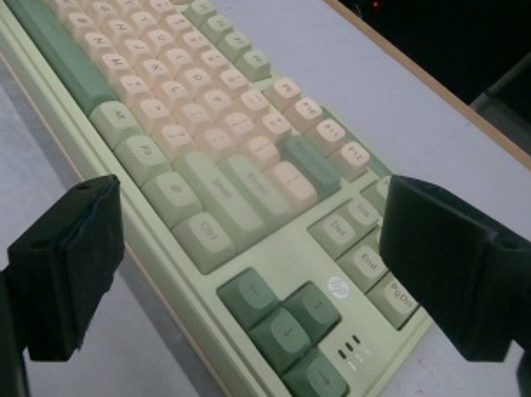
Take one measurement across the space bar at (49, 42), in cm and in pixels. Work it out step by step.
True size ≈ 1.7 cm
Edges: (39, 50), (64, 32)
Size in the image = √((64 - 39)² + (50 - 32)²) = 31 px
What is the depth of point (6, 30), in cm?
19.9
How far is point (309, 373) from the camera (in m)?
0.130
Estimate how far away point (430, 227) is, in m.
0.083
